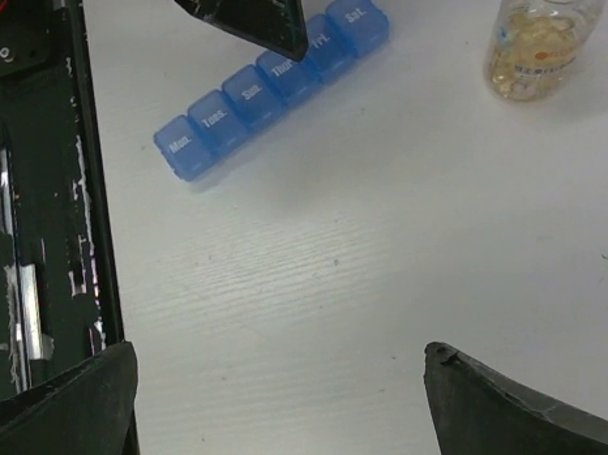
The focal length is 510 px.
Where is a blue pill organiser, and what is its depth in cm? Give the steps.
Location: (273, 85)
Opposite edges: (168, 161), (377, 9)
Apparent span = sqrt((377 - 168)^2 + (161 - 9)^2) = 258 px
Actual span ≈ 16.8 cm
Distance from the camera = focal length * actual span / apparent span = 510 * 16.8 / 258 = 33.2 cm
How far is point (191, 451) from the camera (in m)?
0.323
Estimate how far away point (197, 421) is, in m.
0.325
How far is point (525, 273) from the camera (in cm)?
30.2
